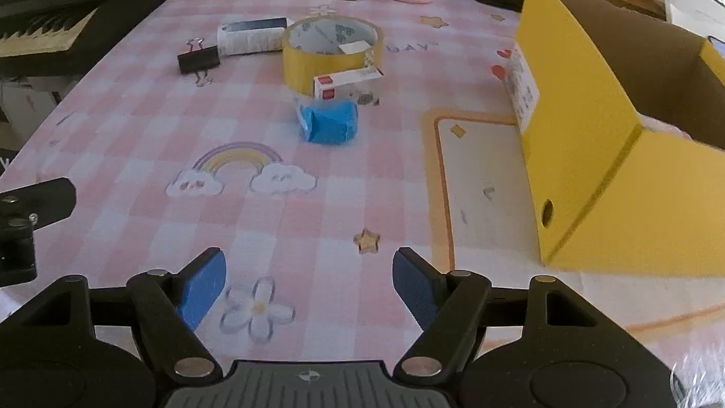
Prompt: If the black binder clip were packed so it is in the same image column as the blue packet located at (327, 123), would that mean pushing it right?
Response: yes

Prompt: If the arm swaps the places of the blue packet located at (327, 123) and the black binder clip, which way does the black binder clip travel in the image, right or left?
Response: right

